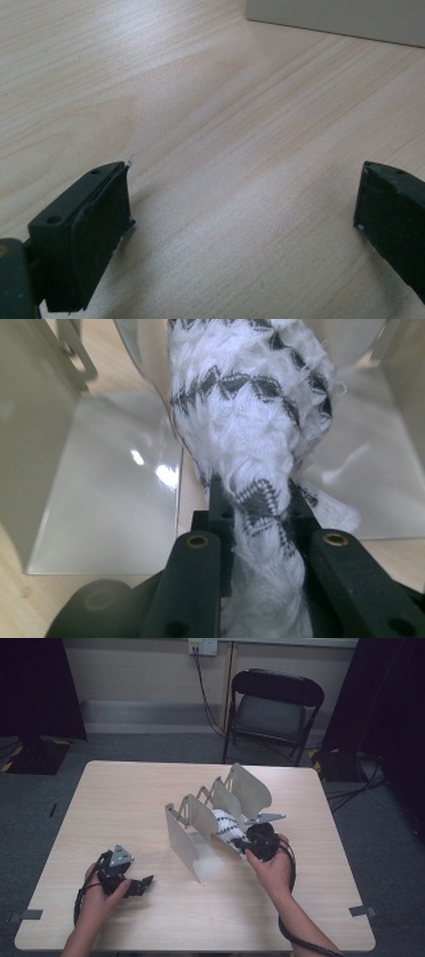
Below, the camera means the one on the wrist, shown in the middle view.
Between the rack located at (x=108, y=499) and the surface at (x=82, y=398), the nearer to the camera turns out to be the rack located at (x=108, y=499).
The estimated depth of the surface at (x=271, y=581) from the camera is 7.3 cm.
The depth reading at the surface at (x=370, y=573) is 6.1 cm.
